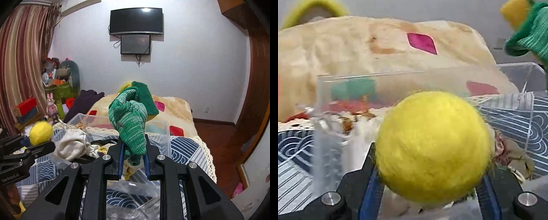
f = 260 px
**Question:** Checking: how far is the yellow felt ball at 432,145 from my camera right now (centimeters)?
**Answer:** Roughly 9.2 cm.

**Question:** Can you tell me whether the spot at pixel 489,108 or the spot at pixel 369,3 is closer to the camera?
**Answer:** The spot at pixel 489,108.

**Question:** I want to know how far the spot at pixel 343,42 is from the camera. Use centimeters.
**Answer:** Roughly 65.2 cm.

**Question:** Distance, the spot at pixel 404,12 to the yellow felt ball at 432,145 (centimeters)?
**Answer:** Roughly 152.4 cm.

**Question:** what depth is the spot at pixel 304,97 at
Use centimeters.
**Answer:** Roughly 53.2 cm.

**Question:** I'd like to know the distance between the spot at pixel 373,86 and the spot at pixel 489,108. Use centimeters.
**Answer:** Roughly 16.5 cm.

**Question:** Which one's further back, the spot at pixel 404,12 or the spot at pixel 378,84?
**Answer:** The spot at pixel 404,12.

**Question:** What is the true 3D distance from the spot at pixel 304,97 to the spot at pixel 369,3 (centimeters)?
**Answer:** Roughly 104.5 cm.

